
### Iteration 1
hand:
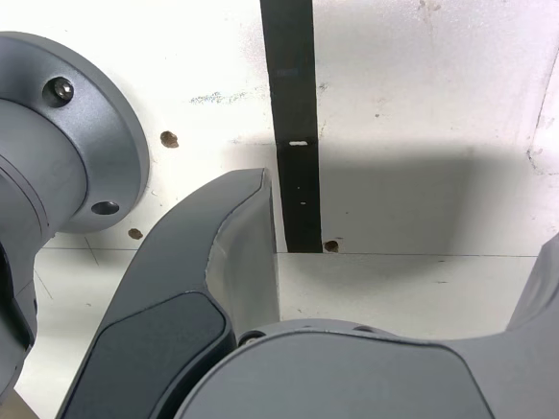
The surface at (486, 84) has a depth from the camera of 0.15 meters.
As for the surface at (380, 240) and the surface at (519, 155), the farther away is the surface at (380, 240).

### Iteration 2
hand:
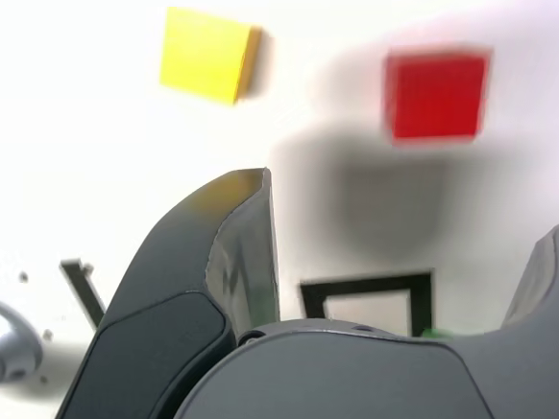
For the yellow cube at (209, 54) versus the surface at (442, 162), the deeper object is the surface at (442, 162).
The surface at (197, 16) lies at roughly 0.17 meters from the camera.

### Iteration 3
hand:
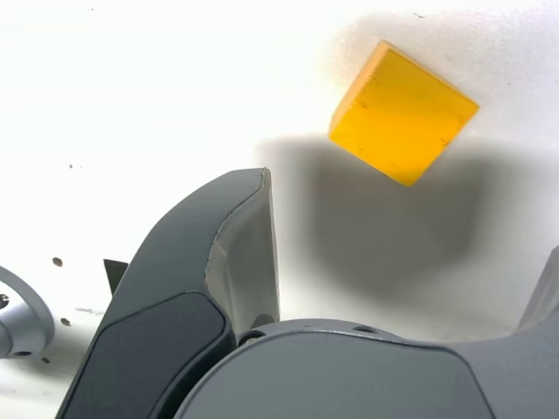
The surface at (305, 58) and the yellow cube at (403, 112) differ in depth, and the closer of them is the yellow cube at (403, 112).
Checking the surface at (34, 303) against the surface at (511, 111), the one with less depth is the surface at (511, 111).
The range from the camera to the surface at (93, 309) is 0.29 meters.
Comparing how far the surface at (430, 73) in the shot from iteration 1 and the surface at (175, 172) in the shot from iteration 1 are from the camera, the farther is the surface at (175, 172) in the shot from iteration 1.
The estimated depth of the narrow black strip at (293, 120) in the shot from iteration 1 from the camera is 0.17 meters.
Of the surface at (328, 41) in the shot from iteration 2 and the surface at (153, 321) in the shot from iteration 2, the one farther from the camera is the surface at (328, 41) in the shot from iteration 2.
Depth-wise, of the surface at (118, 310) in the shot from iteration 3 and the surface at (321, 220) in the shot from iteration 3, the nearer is the surface at (118, 310) in the shot from iteration 3.
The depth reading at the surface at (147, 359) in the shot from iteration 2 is 0.06 meters.
